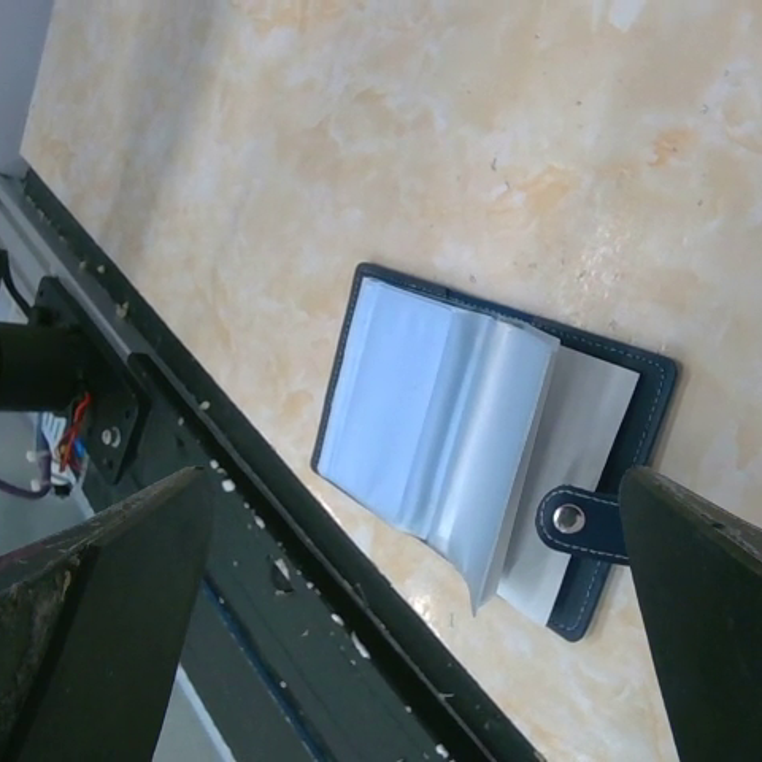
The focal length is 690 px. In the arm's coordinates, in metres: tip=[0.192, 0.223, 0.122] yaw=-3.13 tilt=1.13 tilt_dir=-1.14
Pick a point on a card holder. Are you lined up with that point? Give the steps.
Card holder: pixel (637, 437)
Where the gripper would land, going straight down: (630, 472)
Gap right in the picture ≈ 0.005 m
Gap up in the picture ≈ 0.012 m
Picture right, in the arm's axes = (cos(yaw), sin(yaw)) = (cos(-3.13), sin(-3.13)) = (-1.000, -0.012)
Picture up, in the arm's axes = (-sin(yaw), cos(yaw)) = (0.012, -1.000)
Move = gap right * picture right + gap up * picture up = 0.005 * (-1.000, -0.012) + 0.012 * (0.012, -1.000) = (-0.005, -0.012) m
Goal = tip + move = (0.192, 0.223) + (-0.005, -0.012) = (0.187, 0.211) m
Length of the move = sqrt((-0.005)^2 + (-0.012)^2) = 0.013 m
Lined up (within 0.02 m)? 0.013 < 0.02, so yes
